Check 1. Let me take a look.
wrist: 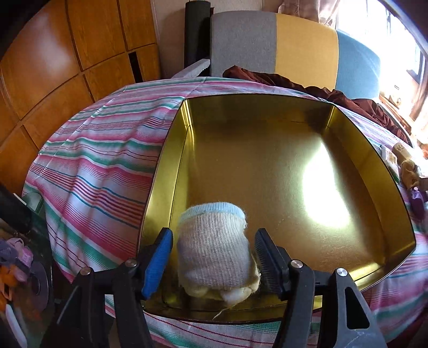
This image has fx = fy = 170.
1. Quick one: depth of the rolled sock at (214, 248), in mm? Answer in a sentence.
The rolled sock at (214, 248) has a depth from the camera of 102 mm.
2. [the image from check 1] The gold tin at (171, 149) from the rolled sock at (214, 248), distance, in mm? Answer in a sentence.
distance from the gold tin at (171, 149) to the rolled sock at (214, 248) is roughly 126 mm
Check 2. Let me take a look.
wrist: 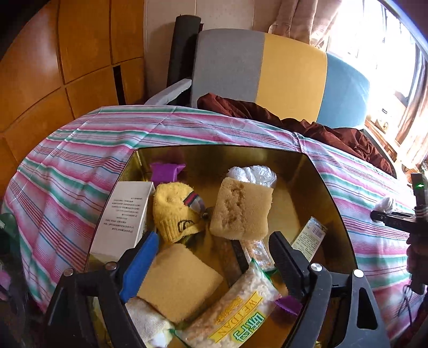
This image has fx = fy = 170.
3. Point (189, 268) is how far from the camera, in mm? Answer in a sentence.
Point (189, 268) has a depth from the camera of 129 mm.
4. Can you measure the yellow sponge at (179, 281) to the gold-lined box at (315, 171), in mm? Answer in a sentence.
The gold-lined box at (315, 171) lies at a distance from the yellow sponge at (179, 281) of about 227 mm.
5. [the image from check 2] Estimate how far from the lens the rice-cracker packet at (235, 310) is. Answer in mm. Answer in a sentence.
The estimated depth of the rice-cracker packet at (235, 310) from the camera is 108 mm.
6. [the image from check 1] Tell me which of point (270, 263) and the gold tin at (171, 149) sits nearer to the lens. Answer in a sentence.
From the camera's viewpoint, the closer of point (270, 263) and the gold tin at (171, 149) is point (270, 263).
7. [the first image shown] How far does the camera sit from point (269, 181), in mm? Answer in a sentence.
The camera sees point (269, 181) at a depth of 190 mm.
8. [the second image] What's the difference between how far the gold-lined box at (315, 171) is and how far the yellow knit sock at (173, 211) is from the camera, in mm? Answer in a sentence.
With the yellow knit sock at (173, 211) set to zero depth, the gold-lined box at (315, 171) sits at 46 mm.
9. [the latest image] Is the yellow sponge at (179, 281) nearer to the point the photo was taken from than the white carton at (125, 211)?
yes
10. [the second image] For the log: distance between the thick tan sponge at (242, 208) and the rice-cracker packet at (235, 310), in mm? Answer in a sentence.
The actual distance between the thick tan sponge at (242, 208) and the rice-cracker packet at (235, 310) is close to 100 mm.
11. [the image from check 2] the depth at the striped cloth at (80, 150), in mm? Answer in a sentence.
The depth of the striped cloth at (80, 150) is 322 mm.
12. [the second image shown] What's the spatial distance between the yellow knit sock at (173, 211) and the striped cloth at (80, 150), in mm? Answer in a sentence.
The yellow knit sock at (173, 211) and the striped cloth at (80, 150) sit about 370 mm from each other.
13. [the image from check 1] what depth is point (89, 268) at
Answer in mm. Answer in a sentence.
The estimated depth of point (89, 268) from the camera is 62 mm.
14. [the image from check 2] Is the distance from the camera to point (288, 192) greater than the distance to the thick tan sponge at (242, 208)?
yes
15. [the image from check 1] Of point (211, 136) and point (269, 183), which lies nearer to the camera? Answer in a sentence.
Measured from the camera, the closer of point (211, 136) and point (269, 183) is point (269, 183).
